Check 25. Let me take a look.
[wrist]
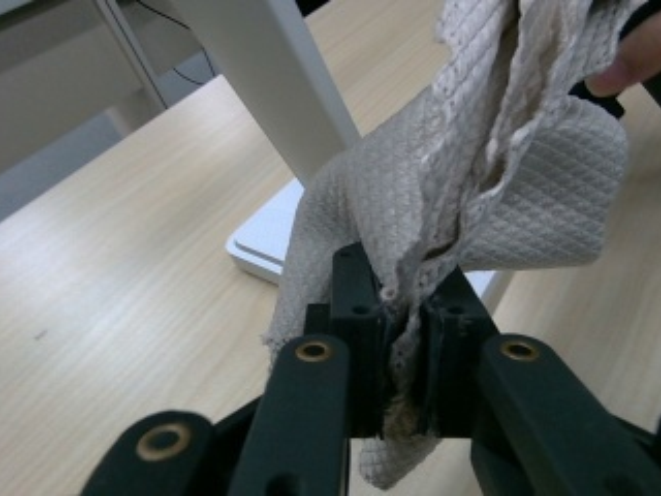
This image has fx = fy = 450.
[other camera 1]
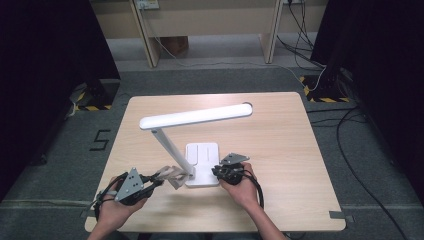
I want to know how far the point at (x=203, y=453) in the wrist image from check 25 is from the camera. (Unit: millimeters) Roughly 55 mm.
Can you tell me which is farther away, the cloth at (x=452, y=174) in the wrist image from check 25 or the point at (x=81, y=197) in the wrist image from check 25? The point at (x=81, y=197) in the wrist image from check 25.
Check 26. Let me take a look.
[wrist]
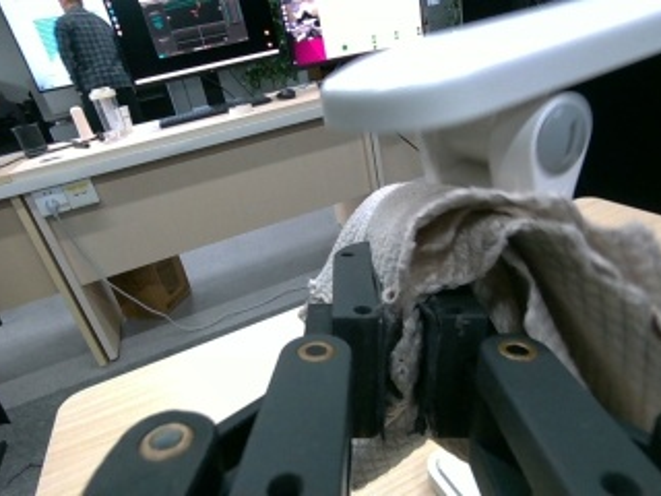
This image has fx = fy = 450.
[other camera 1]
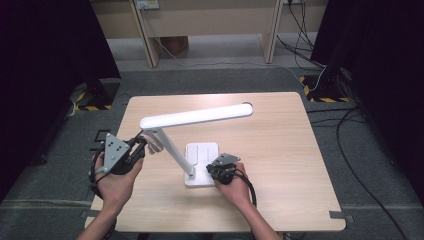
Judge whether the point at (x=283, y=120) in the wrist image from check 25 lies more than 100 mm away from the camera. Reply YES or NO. YES.
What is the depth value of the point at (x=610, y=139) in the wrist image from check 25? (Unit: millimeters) Roughly 85 mm.
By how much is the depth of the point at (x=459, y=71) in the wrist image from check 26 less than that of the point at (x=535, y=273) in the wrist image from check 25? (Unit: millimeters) 174 mm.
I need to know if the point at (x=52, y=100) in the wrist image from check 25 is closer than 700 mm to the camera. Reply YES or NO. NO.
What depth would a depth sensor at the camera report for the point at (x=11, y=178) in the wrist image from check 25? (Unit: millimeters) Roughly 2222 mm.
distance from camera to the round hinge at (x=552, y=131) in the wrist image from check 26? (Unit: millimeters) Roughly 78 mm.
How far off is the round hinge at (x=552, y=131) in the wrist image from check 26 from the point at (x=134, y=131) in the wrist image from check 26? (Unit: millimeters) Roughly 1872 mm.
